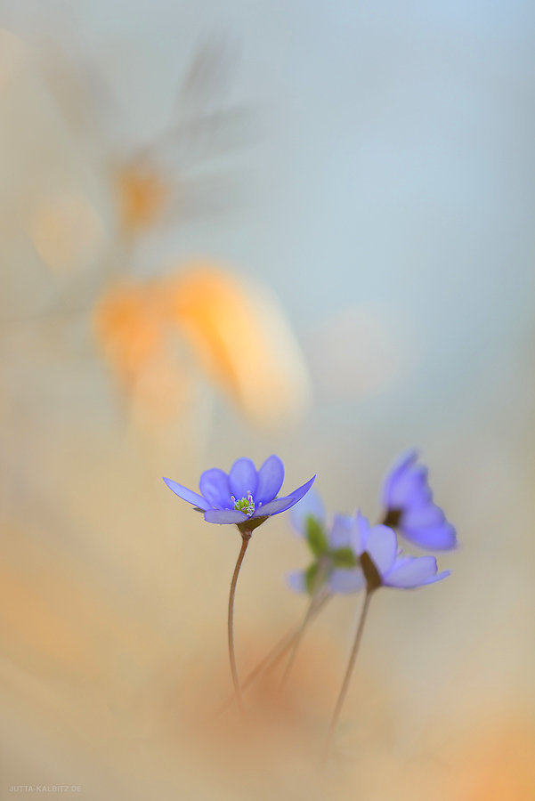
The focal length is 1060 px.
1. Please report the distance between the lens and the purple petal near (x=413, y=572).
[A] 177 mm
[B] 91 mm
[A] 177 mm
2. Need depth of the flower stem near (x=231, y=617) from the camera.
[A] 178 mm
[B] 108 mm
[A] 178 mm
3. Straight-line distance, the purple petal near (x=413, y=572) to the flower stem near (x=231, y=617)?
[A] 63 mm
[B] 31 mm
[B] 31 mm
